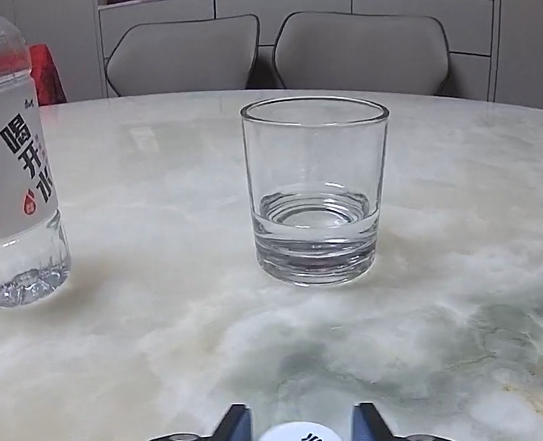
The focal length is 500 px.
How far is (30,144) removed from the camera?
0.753ft

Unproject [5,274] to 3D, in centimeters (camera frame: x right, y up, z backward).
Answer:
(-14.0, -2.3, -23.6)

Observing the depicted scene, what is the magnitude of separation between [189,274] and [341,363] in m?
0.11

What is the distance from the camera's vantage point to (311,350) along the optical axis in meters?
0.20

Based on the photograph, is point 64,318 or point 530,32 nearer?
point 64,318

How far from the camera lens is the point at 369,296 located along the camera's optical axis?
24.0 centimetres

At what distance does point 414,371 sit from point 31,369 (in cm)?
16.8

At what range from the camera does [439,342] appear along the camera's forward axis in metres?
0.20

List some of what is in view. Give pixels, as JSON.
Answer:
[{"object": "glass tumbler", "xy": [314, 197]}]

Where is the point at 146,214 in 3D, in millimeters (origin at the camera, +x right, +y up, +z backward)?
(-89, 6, -349)

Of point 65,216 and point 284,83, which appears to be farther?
point 284,83

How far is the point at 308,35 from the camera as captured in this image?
1266 mm

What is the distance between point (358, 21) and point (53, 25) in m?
1.04

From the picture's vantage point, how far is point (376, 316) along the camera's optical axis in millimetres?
225

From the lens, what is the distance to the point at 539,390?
17.0cm

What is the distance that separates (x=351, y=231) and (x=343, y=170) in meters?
0.03

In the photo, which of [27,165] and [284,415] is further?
[27,165]

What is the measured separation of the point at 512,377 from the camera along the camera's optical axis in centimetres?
17.9
